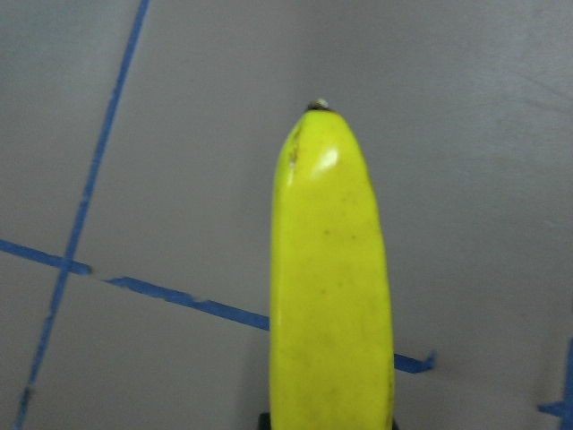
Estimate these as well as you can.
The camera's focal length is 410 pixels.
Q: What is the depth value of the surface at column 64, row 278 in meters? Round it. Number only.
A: 0.37
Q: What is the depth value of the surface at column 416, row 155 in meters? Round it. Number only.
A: 0.31
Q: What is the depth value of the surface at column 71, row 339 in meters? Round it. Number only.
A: 0.36
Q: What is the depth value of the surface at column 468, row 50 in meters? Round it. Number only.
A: 0.32
